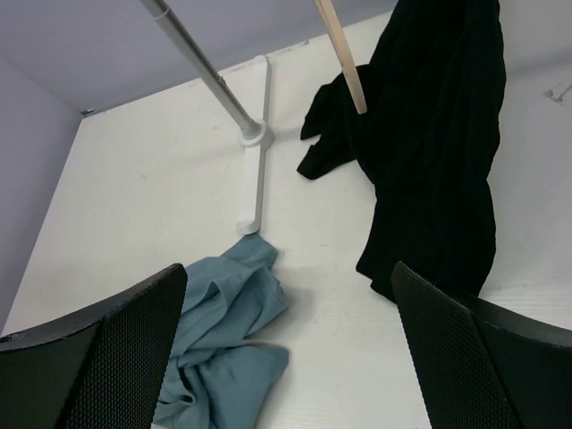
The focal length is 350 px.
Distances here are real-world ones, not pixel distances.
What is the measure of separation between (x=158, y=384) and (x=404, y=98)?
16.70 inches

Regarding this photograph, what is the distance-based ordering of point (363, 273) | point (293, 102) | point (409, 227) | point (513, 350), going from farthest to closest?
point (293, 102) → point (363, 273) → point (409, 227) → point (513, 350)

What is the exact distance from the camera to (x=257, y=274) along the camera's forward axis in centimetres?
42.3

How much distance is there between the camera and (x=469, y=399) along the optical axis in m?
0.086

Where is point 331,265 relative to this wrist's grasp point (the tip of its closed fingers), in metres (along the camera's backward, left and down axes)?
(-0.320, -0.052, 0.043)

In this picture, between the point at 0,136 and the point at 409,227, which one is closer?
the point at 409,227

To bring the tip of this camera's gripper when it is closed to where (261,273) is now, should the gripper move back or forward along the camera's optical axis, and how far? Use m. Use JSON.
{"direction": "forward", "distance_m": 0.274}

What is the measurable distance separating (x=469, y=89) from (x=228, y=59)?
64.6 cm

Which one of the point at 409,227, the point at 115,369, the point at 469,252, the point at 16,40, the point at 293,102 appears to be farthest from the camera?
the point at 16,40

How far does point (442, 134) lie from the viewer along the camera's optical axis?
11.69 inches

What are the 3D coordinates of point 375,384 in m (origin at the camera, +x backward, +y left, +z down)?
(-0.391, -0.093, 0.184)

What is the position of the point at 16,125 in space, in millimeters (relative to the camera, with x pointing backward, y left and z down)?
(-828, 659, -225)

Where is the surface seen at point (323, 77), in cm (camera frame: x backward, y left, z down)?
(-61.5, -5.4, -25.0)

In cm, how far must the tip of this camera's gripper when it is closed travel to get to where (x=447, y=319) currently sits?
6.9

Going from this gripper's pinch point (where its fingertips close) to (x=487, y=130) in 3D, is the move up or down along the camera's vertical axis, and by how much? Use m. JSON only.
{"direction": "up", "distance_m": 0.078}

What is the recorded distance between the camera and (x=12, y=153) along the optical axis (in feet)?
2.664

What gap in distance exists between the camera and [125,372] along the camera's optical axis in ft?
0.311

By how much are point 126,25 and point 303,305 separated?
2.206 ft

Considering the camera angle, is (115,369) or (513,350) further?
(115,369)

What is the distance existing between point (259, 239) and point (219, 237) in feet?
0.264

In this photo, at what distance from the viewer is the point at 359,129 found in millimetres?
459

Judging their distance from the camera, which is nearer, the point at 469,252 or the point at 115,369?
the point at 115,369

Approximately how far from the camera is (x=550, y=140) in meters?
0.416

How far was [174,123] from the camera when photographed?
2.454 feet

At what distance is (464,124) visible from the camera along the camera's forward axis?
0.253 m

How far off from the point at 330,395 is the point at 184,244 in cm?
33.8

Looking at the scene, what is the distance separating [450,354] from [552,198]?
390 millimetres
